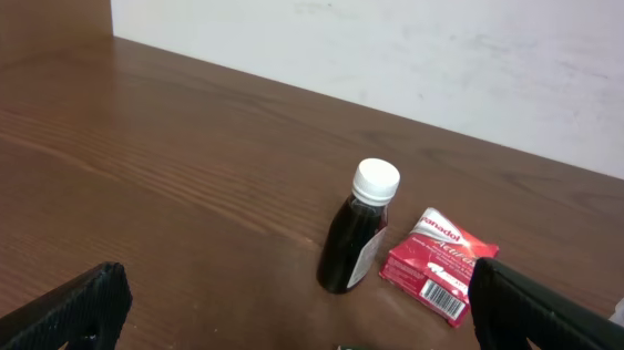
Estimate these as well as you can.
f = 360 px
> Would cropping away the left half of this picture keep the red box @ (429, 265) in view?
a: yes
b: no
a
> Which side of the photo is the red box @ (429, 265) not on, right or left?
a: left
b: right
a
